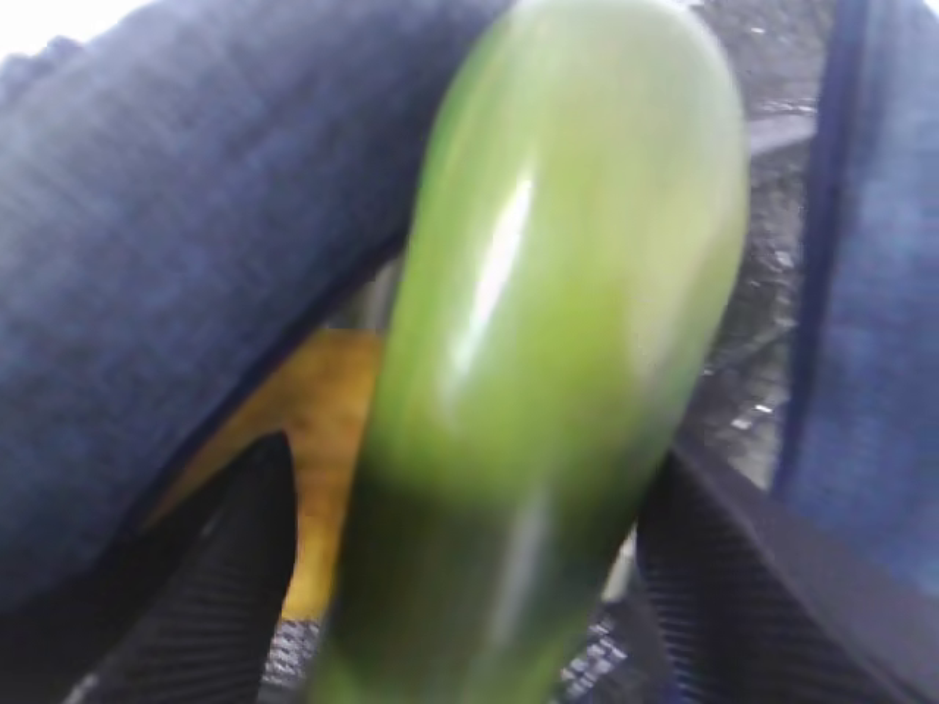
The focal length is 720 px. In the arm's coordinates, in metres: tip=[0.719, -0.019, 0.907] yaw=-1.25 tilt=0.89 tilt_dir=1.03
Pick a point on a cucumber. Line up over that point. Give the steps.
Cucumber: pixel (559, 336)
Spot straight below the gripper: (465, 476)
Error right in the picture ~ 0.037 m
Error up in the picture ~ 0.015 m
Picture right, in the arm's axes = (cos(yaw), sin(yaw)) = (cos(-1.25), sin(-1.25)) = (0.315, -0.949)
Picture up, in the arm's axes = (-sin(yaw), cos(yaw)) = (0.949, 0.315)
Move = error right * picture right + error up * picture up = 0.037 * (0.315, -0.949) + 0.015 * (0.949, 0.315) = (0.026, -0.030) m
New position = tip + move = (0.719, -0.019) + (0.026, -0.030) = (0.745, -0.049) m
Distance to move = sqrt(0.026**2 + (-0.030)**2) = 0.040 m
Already lined up (within 0.02 m)? 0.040 >= 0.02, so no
